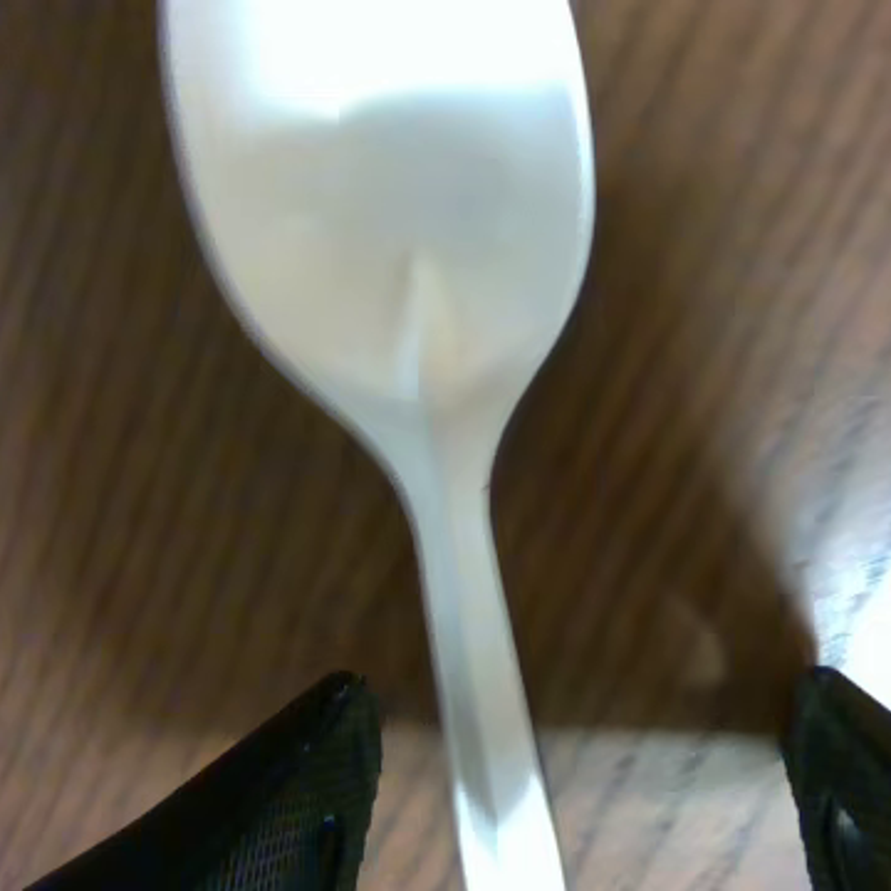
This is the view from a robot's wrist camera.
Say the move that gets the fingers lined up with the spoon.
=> Adjust 2cm left and 7cm up.
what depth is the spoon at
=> I'd say 8cm.
